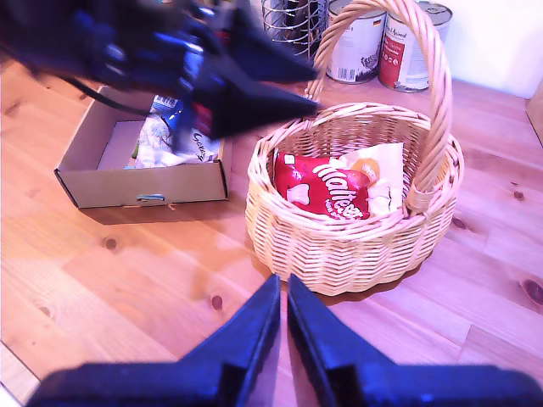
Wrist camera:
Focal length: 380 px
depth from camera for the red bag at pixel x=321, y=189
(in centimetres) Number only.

36.6

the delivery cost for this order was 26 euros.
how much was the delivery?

26 euros

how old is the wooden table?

the photo doesn't show how old the table is, so i can't tell.

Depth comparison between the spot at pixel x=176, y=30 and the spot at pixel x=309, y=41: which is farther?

spot at pixel x=309, y=41

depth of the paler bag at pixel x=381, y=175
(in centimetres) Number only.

36.5

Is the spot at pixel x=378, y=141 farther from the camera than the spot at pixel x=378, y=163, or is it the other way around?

spot at pixel x=378, y=141

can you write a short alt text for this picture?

a robot's-eye view of a wooden table with a wicker basket of snack bags, an open cardboard box and some cans.

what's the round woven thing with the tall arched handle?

a wicker basket

